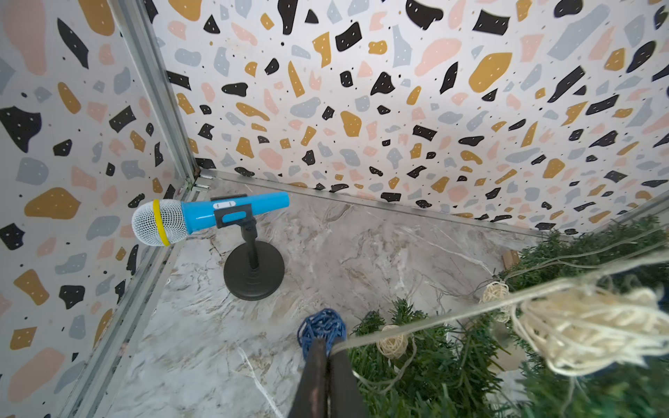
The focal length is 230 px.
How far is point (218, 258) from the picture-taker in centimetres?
46.1

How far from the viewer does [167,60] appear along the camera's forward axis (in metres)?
0.388

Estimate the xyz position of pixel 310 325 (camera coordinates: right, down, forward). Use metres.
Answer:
(-0.035, 0.178, 0.414)

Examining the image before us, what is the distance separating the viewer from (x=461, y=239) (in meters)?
0.619

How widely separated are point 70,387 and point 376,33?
2.256 feet

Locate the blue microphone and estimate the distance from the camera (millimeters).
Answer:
[197, 217], 271 millimeters

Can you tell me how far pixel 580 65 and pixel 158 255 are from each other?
79.8cm

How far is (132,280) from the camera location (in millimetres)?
426

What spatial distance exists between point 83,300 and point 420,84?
0.648 m

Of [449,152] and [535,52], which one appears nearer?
[535,52]

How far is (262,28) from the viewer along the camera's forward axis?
35.5cm

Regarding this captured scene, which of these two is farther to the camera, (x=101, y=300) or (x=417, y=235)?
(x=417, y=235)

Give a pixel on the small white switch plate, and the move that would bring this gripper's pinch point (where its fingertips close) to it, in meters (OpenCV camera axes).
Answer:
(225,204), offset (-0.130, -0.065, 0.194)

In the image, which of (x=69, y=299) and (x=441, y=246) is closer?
(x=69, y=299)

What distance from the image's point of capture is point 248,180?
0.584 meters

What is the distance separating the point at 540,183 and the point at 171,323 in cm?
83.8

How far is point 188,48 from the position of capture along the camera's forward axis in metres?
0.375

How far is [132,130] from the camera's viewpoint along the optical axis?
0.417 metres

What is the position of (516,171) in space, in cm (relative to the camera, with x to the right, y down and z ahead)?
(43.8, -10.1, 55.2)
